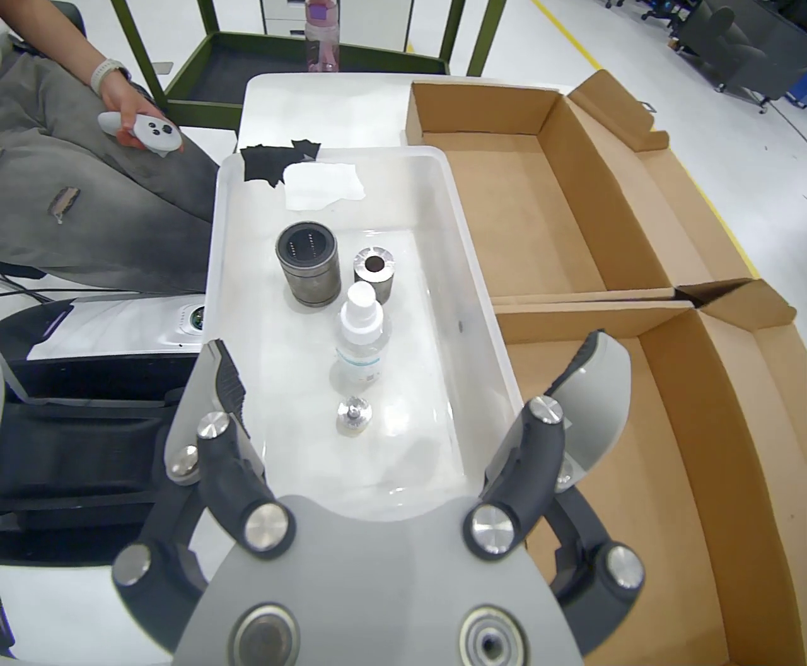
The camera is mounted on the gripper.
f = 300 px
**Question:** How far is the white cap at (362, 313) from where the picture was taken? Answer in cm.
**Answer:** 18.8

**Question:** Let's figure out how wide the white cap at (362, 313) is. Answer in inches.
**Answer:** 1.1

